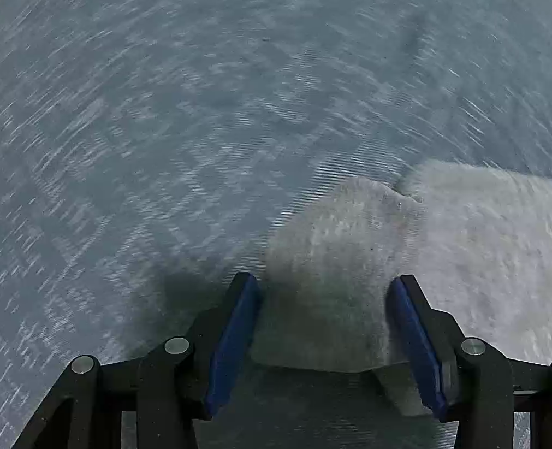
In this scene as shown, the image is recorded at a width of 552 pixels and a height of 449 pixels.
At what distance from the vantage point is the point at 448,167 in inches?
5.84

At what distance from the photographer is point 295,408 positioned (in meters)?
0.120

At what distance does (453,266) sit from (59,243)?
178 millimetres

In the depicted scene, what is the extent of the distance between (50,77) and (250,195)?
0.535ft

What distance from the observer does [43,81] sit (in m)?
0.169

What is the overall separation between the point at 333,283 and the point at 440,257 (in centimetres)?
5.0

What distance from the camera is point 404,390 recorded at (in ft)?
0.384

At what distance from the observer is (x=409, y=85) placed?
0.175 metres

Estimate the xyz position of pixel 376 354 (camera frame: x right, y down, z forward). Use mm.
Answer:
(36, 49, 115)

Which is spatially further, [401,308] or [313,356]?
[313,356]

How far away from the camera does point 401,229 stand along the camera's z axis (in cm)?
13.0

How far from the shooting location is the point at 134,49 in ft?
0.579

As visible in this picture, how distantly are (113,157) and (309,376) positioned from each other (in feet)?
0.434

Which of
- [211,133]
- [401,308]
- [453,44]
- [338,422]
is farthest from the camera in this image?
[453,44]

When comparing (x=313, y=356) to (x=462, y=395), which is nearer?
(x=462, y=395)

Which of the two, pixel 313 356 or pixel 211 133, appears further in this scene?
pixel 211 133

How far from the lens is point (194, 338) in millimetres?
84

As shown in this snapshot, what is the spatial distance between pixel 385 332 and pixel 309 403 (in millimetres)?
42

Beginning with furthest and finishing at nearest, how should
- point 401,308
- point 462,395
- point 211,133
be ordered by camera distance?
1. point 211,133
2. point 401,308
3. point 462,395

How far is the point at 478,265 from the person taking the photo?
5.10 inches

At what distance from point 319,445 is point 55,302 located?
127 mm

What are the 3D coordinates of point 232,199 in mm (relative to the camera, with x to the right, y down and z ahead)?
(-18, -11, 143)

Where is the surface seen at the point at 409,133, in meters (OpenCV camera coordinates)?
(0.069, -0.047, 0.162)
